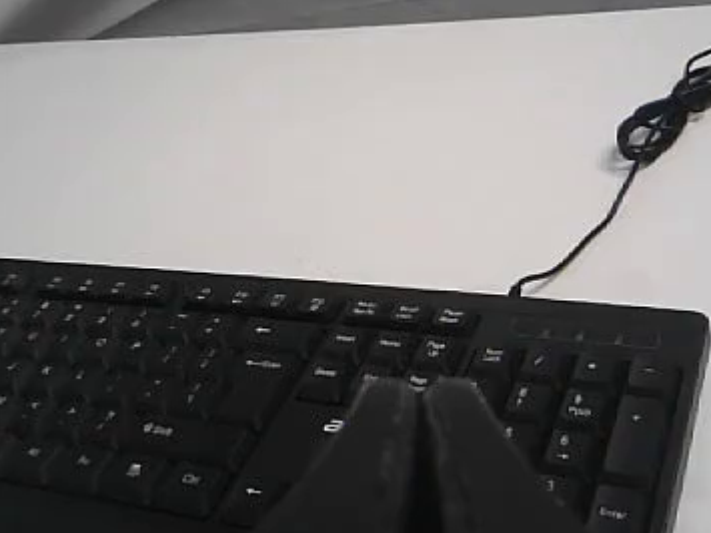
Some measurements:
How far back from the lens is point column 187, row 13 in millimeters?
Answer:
1284 mm
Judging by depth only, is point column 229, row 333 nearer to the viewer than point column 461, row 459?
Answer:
no
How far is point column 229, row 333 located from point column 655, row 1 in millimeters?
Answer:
839 mm
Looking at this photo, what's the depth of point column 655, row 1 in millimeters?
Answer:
1086 mm
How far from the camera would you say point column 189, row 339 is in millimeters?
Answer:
421 mm
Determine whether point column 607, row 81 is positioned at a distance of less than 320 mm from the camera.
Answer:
no
